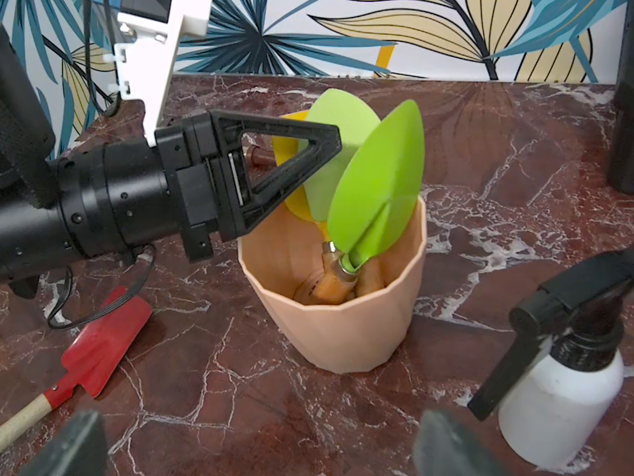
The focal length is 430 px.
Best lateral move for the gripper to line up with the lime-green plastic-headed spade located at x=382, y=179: right.
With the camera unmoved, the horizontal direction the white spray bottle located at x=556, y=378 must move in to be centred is left.
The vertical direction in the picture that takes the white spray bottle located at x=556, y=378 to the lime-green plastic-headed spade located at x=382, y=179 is up.
